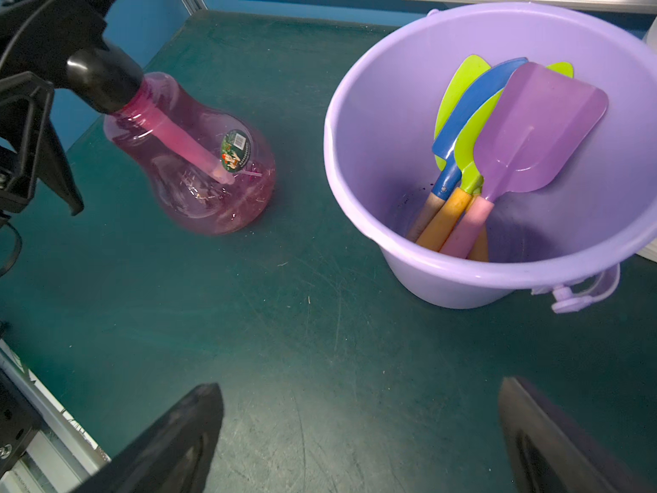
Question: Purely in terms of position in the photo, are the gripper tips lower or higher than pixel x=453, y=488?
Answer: In the photo, the gripper tips appear higher than pixel x=453, y=488.

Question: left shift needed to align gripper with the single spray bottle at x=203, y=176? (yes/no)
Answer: Yes

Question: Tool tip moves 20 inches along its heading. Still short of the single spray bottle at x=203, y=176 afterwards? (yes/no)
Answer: No

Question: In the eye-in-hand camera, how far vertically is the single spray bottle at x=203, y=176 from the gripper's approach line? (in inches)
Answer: Offset is 0.3 inches up.

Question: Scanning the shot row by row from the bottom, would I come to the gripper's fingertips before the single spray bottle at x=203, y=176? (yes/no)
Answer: Yes.

